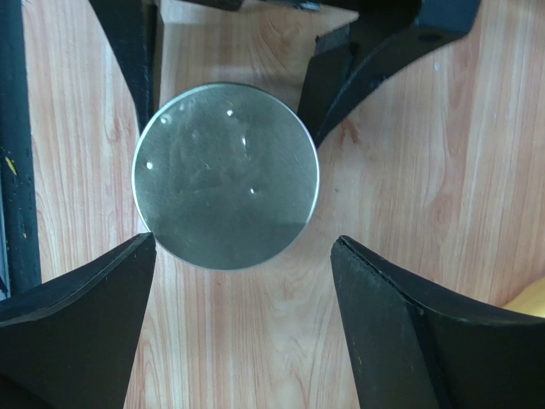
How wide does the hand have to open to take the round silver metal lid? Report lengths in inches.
3.1 in

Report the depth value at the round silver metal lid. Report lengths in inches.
6.1 in

